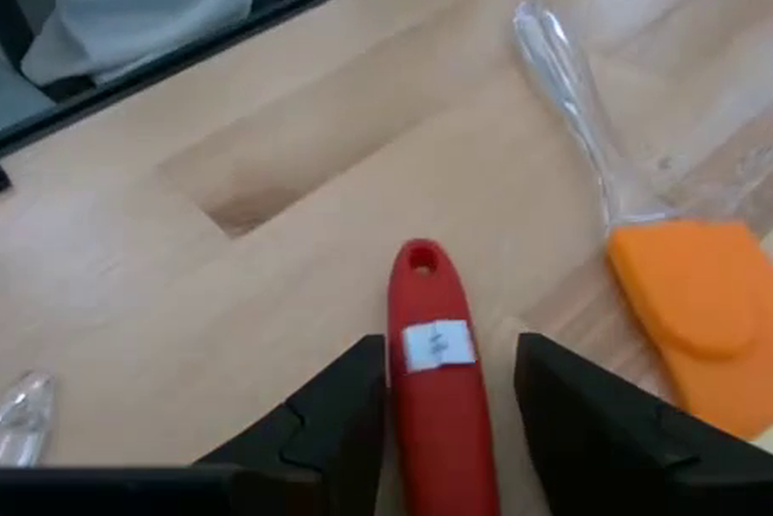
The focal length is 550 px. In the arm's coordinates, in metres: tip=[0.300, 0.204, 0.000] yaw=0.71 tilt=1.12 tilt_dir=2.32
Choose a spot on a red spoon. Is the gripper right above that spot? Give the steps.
Red spoon: pixel (442, 398)
Where the gripper would land: (449, 355)
Gap right in the picture ≈ -0.003 m
Gap up in the picture ≈ -0.014 m
Picture right, in the arm's axes = (cos(yaw), sin(yaw)) = (cos(0.71), sin(0.71)) = (0.758, 0.652)
Picture up, in the arm's axes = (-sin(yaw), cos(yaw)) = (-0.652, 0.758)
Move = gap right * picture right + gap up * picture up = -0.003 * (0.758, 0.652) + (-0.014) * (-0.652, 0.758) = (0.007, -0.013) m
Target = tip + move = (0.300, 0.204) + (0.007, -0.013) = (0.307, 0.191) m
Distance to move = sqrt(0.007^2 + (-0.013)^2) = 0.015 m
Lined up (within 0.02 m)? 0.015 < 0.02, so yes
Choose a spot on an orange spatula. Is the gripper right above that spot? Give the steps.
Orange spatula: pixel (733, 320)
Where the gripper would land: (449, 355)
Gap right in the picture ≈ 0.057 m
Gap up in the picture ≈ 0.005 m
Picture right, in the arm's axes = (cos(yaw), sin(yaw)) = (cos(0.71), sin(0.71)) = (0.758, 0.652)
Picture up, in the arm's axes = (-sin(yaw), cos(yaw)) = (-0.652, 0.758)
Move = gap right * picture right + gap up * picture up = 0.057 * (0.758, 0.652) + 0.005 * (-0.652, 0.758) = (0.040, 0.041) m
Target = tip + move = (0.300, 0.204) + (0.040, 0.041) = (0.340, 0.245) m
Distance to move = sqrt(0.040^2 + 0.041^2) = 0.057 m
Lined up (within 0.02 m)? 0.057 >= 0.02, so no
